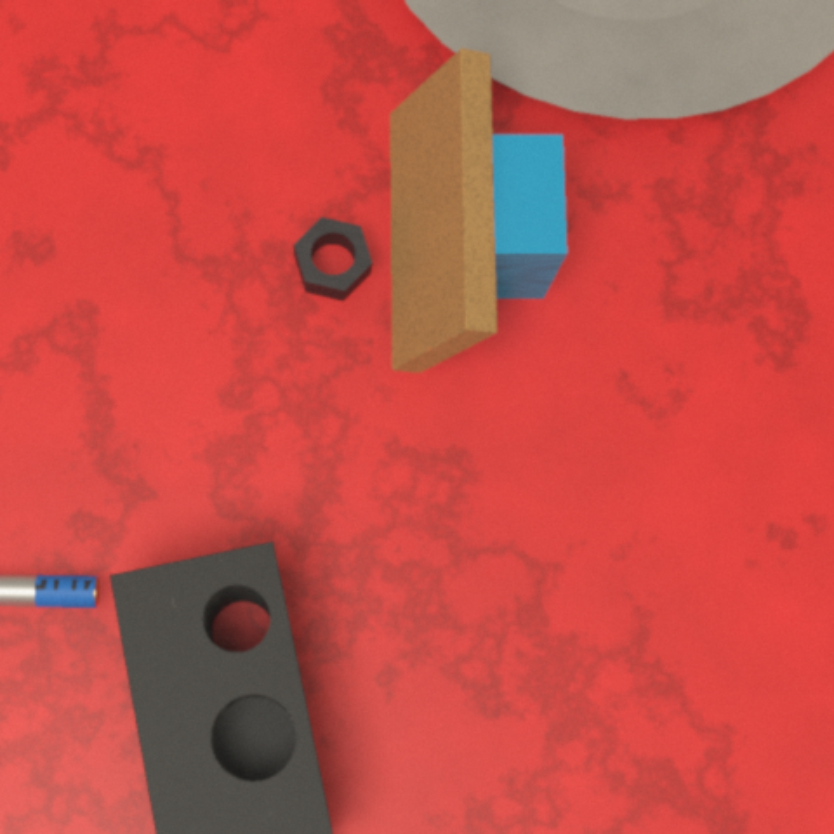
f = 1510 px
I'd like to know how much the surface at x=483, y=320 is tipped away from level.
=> Approx. 21 deg
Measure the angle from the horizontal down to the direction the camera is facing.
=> Approx. 76 deg
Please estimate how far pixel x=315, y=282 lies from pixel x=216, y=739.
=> Approx. 208 millimeters
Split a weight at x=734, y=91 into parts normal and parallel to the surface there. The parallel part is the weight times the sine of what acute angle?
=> Approx. 10 deg
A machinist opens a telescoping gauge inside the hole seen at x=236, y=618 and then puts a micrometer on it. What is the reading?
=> Approx. 27 millimeters
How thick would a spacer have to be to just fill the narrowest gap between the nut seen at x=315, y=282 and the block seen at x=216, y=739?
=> Approx. 125 millimeters
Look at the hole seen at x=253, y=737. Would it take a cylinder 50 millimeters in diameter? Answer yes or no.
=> No
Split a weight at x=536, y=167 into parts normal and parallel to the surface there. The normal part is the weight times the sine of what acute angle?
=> Approx. 90 deg
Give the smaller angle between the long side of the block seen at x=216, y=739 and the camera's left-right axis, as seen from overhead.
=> Approx. 77 deg
